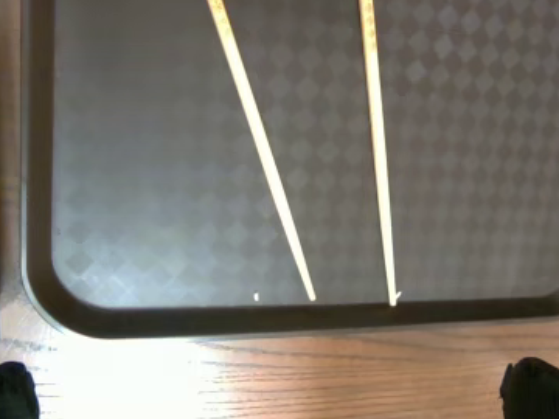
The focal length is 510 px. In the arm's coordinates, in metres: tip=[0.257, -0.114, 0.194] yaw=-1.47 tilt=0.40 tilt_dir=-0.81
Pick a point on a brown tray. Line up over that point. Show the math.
Brown tray: at (522, 13)
Where the gripper would land: (150, 195)
Gap right in the picture ≈ 0.240 m
Gap up in the picture ≈ 0.110 m
Picture right, in the arm's axes = (cos(yaw), sin(yaw)) = (cos(-1.47), sin(-1.47)) = (0.101, -0.995)
Picture up, in the arm's axes = (-sin(yaw), cos(yaw)) = (0.995, 0.101)
Move = gap right · picture right + gap up · picture up = 0.240 · (0.101, -0.995) + 0.110 · (0.995, 0.101) = (0.134, -0.228) m
Target = tip + move = (0.257, -0.114) + (0.134, -0.228) = (0.391, -0.342) m
Distance to move = √(0.134² + (-0.228)²) = 0.264 m
Lined up before moving (within 0.02 m)? 0.264 ≥ 0.02, so no
